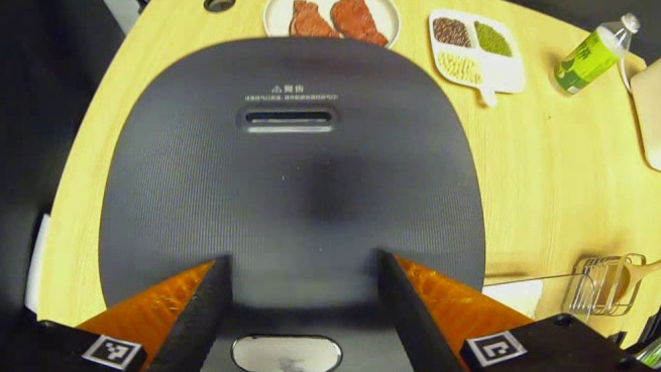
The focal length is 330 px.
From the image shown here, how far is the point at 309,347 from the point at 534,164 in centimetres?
39.1

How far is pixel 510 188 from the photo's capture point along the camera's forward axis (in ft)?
1.215

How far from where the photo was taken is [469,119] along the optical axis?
0.389 meters

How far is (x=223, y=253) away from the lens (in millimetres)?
152

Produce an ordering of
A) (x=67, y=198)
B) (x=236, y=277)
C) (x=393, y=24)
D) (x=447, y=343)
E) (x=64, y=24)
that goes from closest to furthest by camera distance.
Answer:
(x=447, y=343)
(x=236, y=277)
(x=67, y=198)
(x=393, y=24)
(x=64, y=24)

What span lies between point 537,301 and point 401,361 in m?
0.295

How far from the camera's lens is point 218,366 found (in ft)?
0.457

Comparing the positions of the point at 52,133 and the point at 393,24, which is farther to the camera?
the point at 52,133

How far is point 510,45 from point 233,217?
51.0cm

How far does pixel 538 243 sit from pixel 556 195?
0.274 ft

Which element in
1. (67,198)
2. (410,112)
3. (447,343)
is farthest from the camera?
(67,198)

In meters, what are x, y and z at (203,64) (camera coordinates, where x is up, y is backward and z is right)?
(0.087, -0.179, -0.080)

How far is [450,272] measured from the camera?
16.1 cm

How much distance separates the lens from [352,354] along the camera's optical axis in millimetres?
148

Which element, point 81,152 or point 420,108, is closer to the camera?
point 420,108

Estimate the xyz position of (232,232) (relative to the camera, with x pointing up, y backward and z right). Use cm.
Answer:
(-2.7, -15.5, -4.8)

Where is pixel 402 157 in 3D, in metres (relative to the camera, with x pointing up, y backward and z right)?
(0.017, -0.174, 0.040)

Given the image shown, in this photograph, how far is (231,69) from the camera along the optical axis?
7.07 inches

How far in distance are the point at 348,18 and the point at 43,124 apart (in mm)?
866

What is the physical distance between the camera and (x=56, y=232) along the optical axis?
29.8 centimetres

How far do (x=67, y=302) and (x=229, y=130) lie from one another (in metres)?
0.353

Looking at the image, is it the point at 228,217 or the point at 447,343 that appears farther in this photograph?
the point at 228,217

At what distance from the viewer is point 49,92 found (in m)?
0.614
